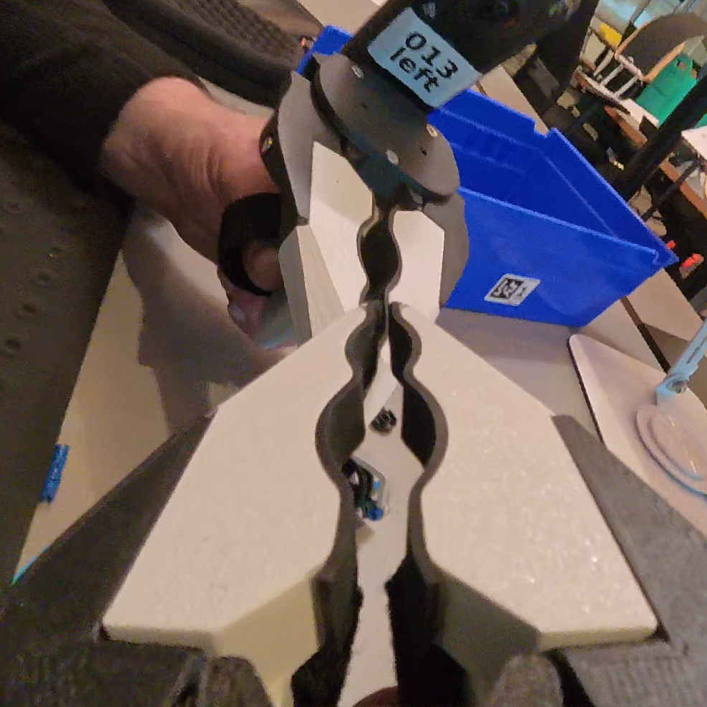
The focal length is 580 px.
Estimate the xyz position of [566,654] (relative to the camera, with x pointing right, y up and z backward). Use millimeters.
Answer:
(23, -32, -60)

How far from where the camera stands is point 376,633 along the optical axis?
24.0cm

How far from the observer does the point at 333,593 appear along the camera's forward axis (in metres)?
0.07

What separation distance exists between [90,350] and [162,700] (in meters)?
0.24

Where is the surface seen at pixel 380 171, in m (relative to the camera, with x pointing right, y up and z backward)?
(0.011, 0.070, -0.222)

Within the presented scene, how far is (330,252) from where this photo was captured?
0.18 metres

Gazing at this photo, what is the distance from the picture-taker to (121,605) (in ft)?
0.22

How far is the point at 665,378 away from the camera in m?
0.50

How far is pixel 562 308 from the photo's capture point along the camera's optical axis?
0.50m

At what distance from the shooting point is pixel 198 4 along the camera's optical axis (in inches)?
20.81

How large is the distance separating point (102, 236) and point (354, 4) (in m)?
1.01

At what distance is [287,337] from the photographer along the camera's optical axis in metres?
0.20

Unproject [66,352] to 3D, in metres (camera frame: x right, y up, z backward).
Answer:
(-0.120, 0.000, -0.252)

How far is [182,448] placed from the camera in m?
0.09
